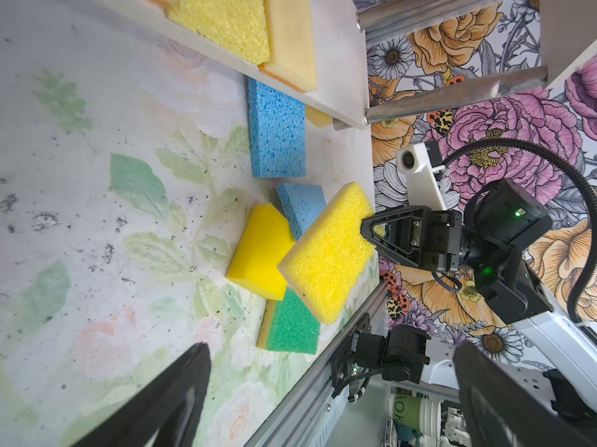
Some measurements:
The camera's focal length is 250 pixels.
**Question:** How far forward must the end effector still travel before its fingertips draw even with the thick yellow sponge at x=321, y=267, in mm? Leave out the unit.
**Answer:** 120

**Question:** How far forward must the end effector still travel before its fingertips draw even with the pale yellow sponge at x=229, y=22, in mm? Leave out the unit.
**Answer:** 147

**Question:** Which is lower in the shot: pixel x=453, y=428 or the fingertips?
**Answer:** Pixel x=453, y=428.

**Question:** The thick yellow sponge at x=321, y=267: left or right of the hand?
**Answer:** left

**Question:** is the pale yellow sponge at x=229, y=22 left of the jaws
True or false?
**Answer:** True.

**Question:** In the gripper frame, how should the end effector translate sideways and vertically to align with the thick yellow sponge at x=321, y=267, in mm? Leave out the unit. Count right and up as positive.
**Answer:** -12, -53

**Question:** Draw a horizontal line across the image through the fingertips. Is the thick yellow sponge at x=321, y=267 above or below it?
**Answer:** Above.

